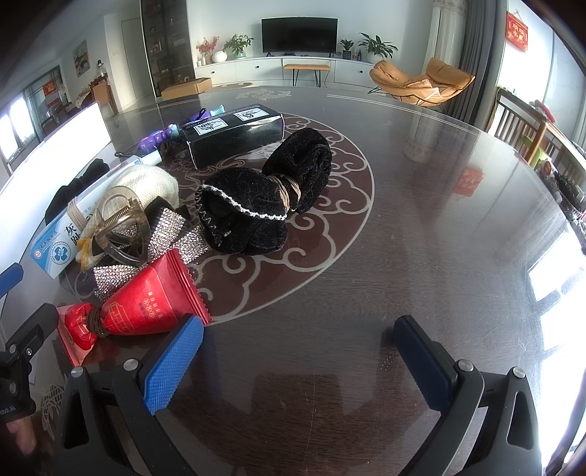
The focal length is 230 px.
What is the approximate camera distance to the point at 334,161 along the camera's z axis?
0.214m

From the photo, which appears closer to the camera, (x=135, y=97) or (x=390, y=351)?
(x=390, y=351)

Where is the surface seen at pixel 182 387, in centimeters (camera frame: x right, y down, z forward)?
(-6.2, 7.4, 9.5)

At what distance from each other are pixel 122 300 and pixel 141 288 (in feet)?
0.048

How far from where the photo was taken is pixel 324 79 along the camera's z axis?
2.057 metres

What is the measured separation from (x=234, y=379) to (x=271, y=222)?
0.088 m

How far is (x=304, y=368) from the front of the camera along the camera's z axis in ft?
0.346

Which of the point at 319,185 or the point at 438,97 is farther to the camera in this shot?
the point at 438,97

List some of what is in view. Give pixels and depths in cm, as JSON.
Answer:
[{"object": "dark table", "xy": [421, 226], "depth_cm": 16.3}, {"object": "black scrunchie", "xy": [263, 197], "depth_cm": 11.6}]

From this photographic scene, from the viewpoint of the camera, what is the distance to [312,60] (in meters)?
1.894

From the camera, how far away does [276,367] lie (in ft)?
0.347

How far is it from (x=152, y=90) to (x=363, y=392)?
14.640ft

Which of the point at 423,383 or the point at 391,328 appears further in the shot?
the point at 391,328

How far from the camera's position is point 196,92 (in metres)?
2.051

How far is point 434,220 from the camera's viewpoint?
0.167 m

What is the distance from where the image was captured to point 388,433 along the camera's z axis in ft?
0.265

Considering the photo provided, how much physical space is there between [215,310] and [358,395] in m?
0.093

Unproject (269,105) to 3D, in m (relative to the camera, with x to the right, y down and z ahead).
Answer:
(-0.046, -0.249, 0.328)
